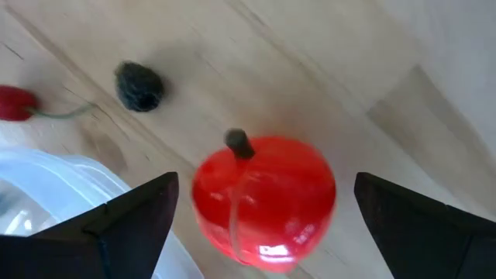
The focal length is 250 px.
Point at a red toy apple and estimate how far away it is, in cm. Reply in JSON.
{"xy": [263, 203], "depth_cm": 8.6}
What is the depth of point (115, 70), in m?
0.139
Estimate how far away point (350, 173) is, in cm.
12.5
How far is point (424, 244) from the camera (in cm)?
7.2
